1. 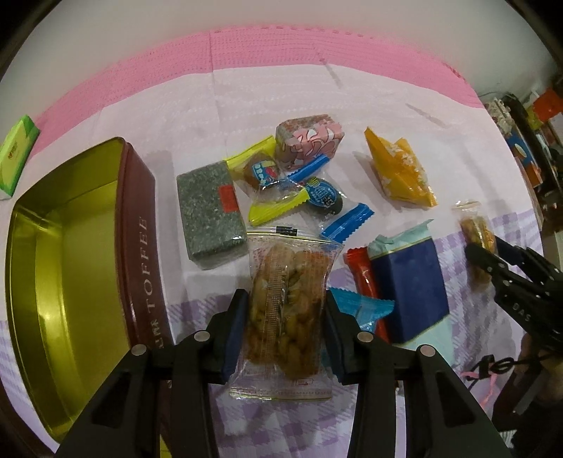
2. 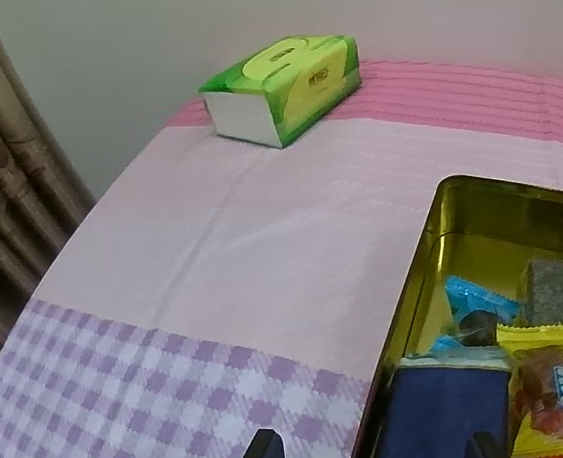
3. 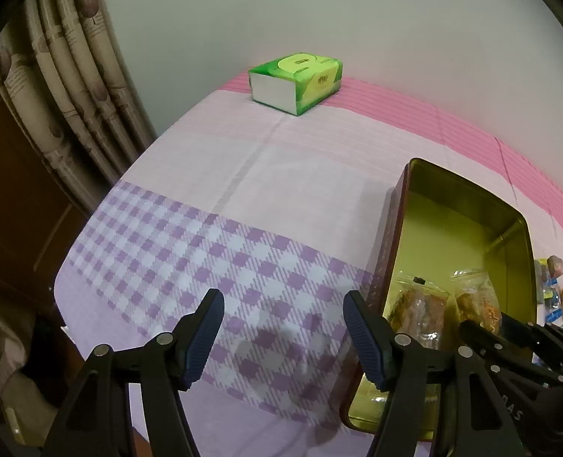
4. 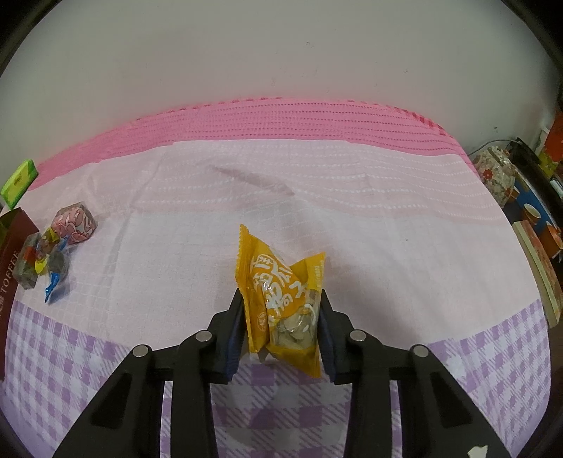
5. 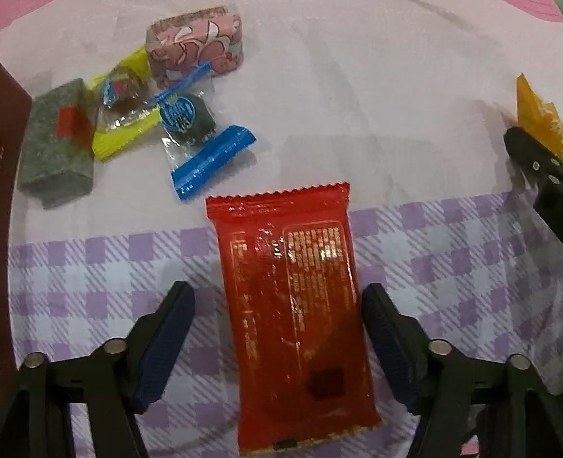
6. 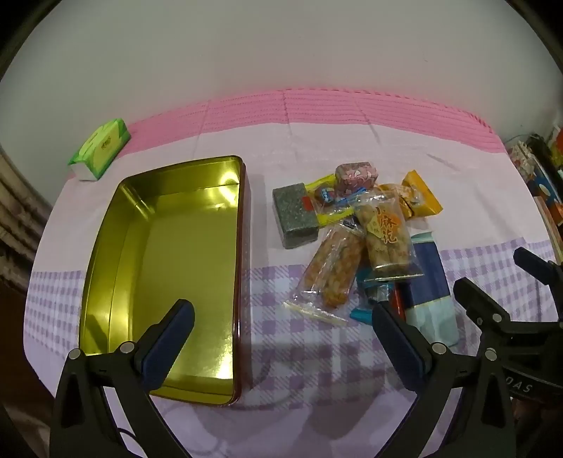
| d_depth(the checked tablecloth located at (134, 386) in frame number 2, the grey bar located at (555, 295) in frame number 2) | 6.7 centimetres |
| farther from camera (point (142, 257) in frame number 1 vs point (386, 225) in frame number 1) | point (386, 225) in frame number 1 |
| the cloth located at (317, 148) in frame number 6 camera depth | 29.0 centimetres |
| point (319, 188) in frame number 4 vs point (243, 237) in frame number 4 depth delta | 8.3 centimetres |
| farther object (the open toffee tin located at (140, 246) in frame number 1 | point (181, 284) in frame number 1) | point (181, 284) in frame number 1 |
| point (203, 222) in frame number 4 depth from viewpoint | 16.0 centimetres |
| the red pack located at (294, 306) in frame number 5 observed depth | 11.1 centimetres |
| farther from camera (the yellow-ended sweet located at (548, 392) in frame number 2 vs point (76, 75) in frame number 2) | point (76, 75) in frame number 2 |
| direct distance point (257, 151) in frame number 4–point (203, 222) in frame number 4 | 11.0 centimetres |
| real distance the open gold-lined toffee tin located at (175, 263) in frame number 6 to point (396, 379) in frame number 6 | 24.9 centimetres |
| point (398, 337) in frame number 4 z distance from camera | 10.7 centimetres |
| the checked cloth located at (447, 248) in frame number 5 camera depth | 13.3 centimetres |
